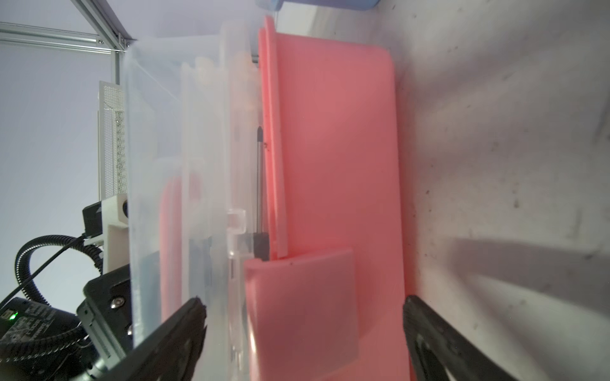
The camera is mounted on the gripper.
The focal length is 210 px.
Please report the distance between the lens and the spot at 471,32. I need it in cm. The depth is 8.7 centimeters.
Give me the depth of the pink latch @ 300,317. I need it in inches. Maybe 3.5 inches.
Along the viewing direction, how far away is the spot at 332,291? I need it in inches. It's 3.7 inches away.
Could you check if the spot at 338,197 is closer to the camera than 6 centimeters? No.
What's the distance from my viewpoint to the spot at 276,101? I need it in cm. About 9.6 centimeters.
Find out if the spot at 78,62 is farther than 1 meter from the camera No.
